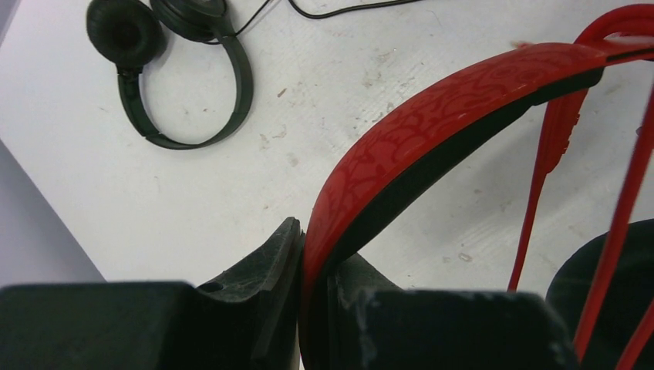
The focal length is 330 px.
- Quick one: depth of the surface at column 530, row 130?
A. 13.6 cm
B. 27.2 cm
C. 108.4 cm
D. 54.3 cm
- B
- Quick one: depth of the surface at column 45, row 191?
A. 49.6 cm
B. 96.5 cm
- A
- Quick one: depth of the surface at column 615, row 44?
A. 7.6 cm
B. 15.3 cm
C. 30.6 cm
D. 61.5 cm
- A
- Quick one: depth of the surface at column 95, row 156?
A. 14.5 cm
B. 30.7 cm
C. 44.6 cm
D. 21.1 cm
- C
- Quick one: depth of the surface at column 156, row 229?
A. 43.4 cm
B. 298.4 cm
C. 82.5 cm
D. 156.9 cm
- A
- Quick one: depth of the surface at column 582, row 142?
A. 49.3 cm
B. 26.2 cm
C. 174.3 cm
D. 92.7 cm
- B
